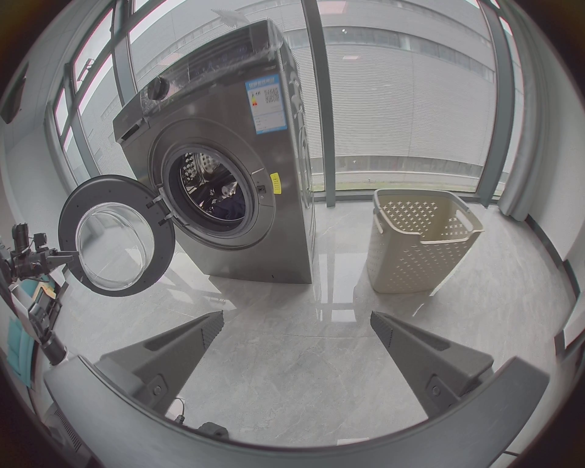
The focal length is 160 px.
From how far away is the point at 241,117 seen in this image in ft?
0.896

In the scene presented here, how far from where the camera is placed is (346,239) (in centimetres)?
85.6

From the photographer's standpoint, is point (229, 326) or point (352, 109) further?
point (352, 109)

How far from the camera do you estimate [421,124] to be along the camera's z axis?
0.745 m

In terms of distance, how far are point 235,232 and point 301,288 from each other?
373mm

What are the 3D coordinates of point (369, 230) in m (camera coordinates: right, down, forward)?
(0.447, -0.014, 0.874)

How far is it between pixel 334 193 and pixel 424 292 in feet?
2.581

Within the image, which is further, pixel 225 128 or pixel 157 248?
pixel 157 248

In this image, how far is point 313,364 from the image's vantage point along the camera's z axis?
43.6 cm

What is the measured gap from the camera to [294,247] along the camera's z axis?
1.692 ft

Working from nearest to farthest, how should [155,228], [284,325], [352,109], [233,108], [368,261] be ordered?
[233,108], [155,228], [284,325], [368,261], [352,109]

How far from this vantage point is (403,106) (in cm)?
70.0

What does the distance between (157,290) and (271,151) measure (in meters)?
1.052

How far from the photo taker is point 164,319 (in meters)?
0.602

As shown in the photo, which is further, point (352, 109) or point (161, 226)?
point (352, 109)

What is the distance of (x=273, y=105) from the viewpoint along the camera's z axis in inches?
9.96

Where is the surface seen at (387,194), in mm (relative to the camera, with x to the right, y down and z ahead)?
(361, -147, 542)

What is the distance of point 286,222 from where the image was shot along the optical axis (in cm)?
45.1

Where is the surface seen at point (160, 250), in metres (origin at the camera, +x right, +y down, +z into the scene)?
(-0.501, 0.067, 0.483)

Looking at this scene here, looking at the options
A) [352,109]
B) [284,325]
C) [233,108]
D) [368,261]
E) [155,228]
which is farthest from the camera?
[352,109]

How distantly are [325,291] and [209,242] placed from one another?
0.520 m

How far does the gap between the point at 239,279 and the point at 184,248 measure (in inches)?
12.02

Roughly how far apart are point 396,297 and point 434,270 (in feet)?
0.626
